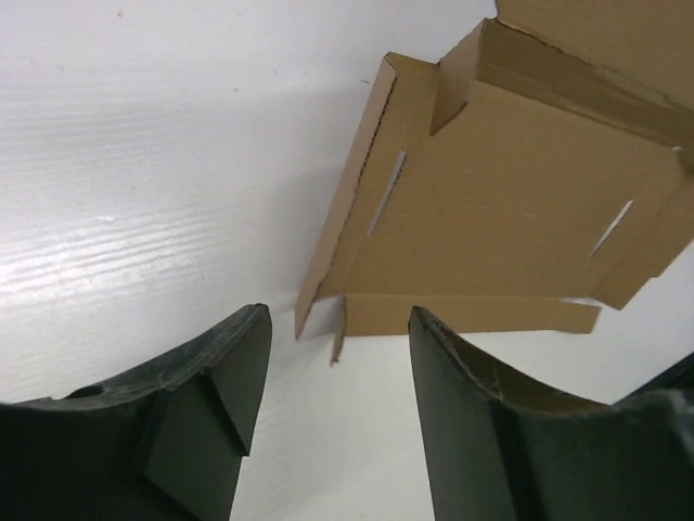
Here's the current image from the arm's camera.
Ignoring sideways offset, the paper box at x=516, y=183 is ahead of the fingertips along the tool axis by 116 mm.
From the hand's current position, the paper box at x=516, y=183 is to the right.
